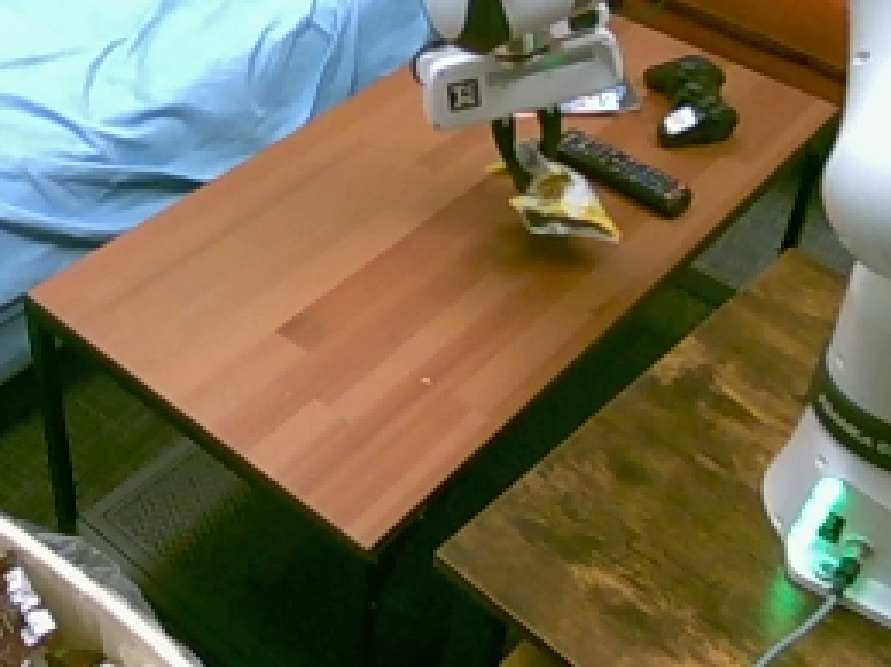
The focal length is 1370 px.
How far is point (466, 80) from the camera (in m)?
1.325
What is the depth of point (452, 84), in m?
1.321
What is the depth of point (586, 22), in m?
1.297
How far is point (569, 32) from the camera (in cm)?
129.6
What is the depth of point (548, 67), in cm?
133.1
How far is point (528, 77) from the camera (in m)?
1.331
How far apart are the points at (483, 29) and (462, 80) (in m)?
0.186
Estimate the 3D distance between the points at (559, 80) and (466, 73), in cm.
9.5
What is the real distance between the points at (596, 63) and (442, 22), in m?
0.237
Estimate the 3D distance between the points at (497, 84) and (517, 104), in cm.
3.1
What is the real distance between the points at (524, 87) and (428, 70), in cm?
9.6
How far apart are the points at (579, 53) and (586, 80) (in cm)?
3.0
